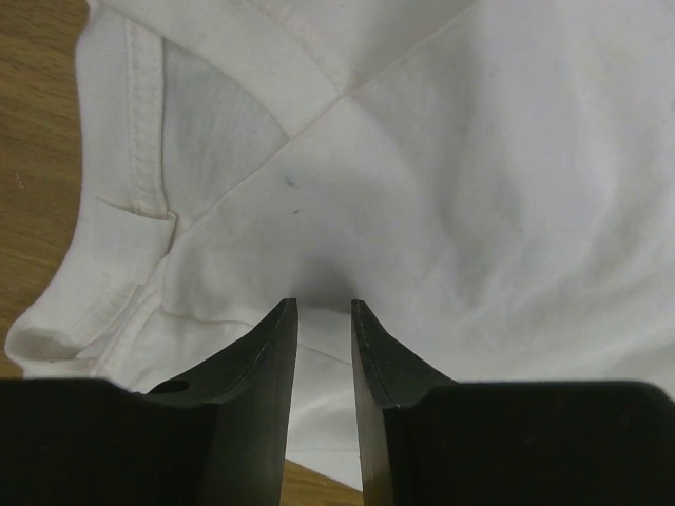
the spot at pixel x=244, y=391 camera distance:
72 mm
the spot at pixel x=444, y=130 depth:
124 mm
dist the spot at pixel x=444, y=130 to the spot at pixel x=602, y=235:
65 mm
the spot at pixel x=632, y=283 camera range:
145 mm
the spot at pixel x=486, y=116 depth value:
120 mm
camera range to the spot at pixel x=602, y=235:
135 mm
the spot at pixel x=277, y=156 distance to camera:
132 mm
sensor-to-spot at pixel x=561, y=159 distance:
124 mm
